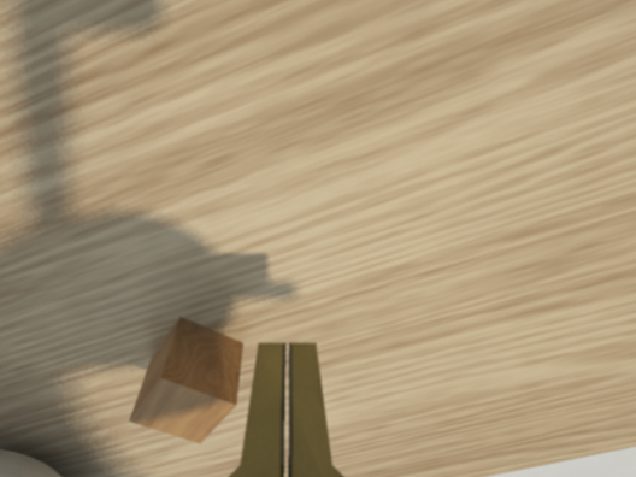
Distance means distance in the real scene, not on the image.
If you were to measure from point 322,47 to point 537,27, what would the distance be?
2.81 inches

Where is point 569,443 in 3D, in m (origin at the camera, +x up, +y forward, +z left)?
(-0.139, 0.279, -0.169)

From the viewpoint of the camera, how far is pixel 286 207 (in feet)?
0.532

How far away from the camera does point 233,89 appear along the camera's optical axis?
0.443 ft

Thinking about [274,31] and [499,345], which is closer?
[274,31]

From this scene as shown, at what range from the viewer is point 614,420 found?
26.7cm

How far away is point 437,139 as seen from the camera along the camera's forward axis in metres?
0.151

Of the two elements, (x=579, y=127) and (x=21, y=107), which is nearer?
(x=21, y=107)

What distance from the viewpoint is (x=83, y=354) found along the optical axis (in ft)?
0.658

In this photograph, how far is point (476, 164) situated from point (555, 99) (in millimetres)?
34

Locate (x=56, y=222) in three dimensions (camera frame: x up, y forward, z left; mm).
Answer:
(7, 157, 110)

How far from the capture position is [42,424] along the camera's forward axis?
230 mm

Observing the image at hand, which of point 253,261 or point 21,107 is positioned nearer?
point 21,107

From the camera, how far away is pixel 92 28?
121 mm

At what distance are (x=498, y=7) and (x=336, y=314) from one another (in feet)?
0.461

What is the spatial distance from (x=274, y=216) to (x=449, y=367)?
0.138 meters

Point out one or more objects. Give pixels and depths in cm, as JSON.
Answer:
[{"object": "cube", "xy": [189, 382], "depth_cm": 16.7}]

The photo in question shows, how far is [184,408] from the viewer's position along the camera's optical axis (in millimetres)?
173
